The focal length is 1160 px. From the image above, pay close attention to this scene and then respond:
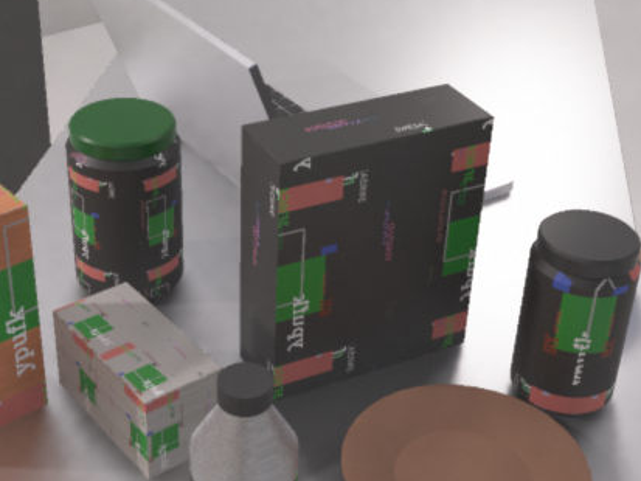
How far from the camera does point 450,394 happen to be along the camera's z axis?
0.830 meters

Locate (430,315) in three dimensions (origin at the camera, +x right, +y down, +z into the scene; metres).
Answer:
(0.082, 0.056, 0.868)

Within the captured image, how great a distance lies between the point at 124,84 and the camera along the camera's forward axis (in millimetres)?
1267

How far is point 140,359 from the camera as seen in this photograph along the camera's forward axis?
2.506 feet

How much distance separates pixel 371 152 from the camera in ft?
2.493

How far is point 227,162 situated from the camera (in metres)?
1.068

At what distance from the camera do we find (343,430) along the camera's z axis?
2.669 ft

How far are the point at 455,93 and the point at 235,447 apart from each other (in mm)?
329

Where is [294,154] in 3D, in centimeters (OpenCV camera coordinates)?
(-1.7, -5.5, 73.9)

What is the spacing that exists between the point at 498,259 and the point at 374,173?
26.9cm

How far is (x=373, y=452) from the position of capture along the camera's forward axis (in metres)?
0.781

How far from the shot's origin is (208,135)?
1.065 m

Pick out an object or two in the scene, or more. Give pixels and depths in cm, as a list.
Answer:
- jar [575, 311]: 78.4 cm
